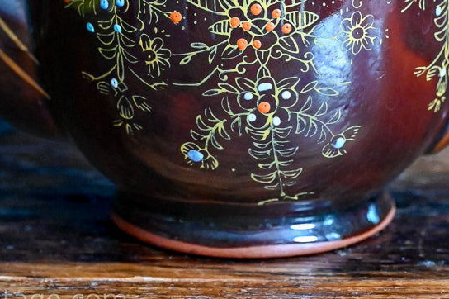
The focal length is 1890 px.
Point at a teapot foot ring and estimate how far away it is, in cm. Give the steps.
Position in the image: (251, 228)
Opposite edges: (112, 220), (385, 225)
Size in the image = sqrt((385 - 112)^2 + (225 - 220)^2) = 273 px
Actual size: about 8.1 cm
Depth = focal length * actual size / size in the image = 1890 * 8.1 / 273 = 56.1 cm
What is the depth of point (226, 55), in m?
0.518
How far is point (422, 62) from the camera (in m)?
0.537
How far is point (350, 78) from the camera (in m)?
0.525
